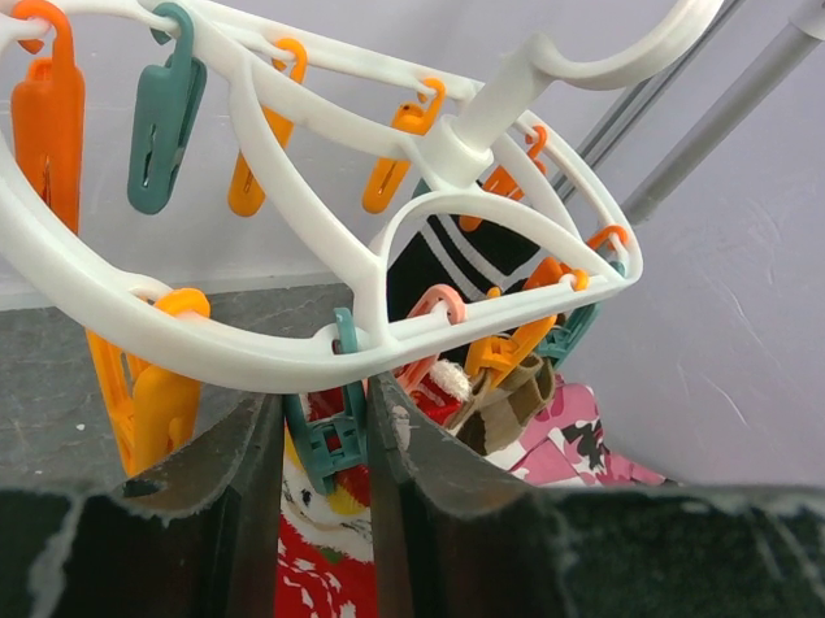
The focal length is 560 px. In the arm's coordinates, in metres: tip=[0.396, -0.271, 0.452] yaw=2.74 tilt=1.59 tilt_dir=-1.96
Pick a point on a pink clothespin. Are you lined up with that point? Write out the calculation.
Pink clothespin: pixel (441, 296)
Going straight down, the gripper lands at: (326, 378)
Gap right in the picture ≈ 0.026 m
Gap up in the picture ≈ 0.019 m
Picture right, in the arm's axes = (cos(yaw), sin(yaw)) = (cos(2.74), sin(2.74)) = (-0.920, 0.391)
Picture up, in the arm's axes = (-sin(yaw), cos(yaw)) = (-0.391, -0.920)
Move = gap right · picture right + gap up · picture up = 0.026 · (-0.920, 0.391) + 0.019 · (-0.391, -0.920) = (-0.031, -0.007) m
Target = tip + move = (0.396, -0.271) + (-0.031, -0.007) = (0.365, -0.278) m
Length of the move = √((-0.031)² + (-0.007)²) = 0.032 m
Lined up (within 0.02 m)? 0.032 ≥ 0.02, so no
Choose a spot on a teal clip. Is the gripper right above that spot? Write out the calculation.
Teal clip: pixel (173, 82)
Going straight down, the gripper lands at: (326, 378)
Gap right in the picture ≈ -0.057 m
Gap up in the picture ≈ 0.081 m
Picture right, in the arm's axes = (cos(yaw), sin(yaw)) = (cos(2.74), sin(2.74)) = (-0.920, 0.391)
Picture up, in the arm's axes = (-sin(yaw), cos(yaw)) = (-0.391, -0.920)
Move = gap right · picture right + gap up · picture up = -0.057 · (-0.920, 0.391) + 0.081 · (-0.391, -0.920) = (0.021, -0.097) m
Target = tip + move = (0.396, -0.271) + (0.021, -0.097) = (0.417, -0.368) m
Length of the move = √(0.021² + (-0.097)²) = 0.099 m
Lined up (within 0.02 m)? 0.099 ≥ 0.02, so no
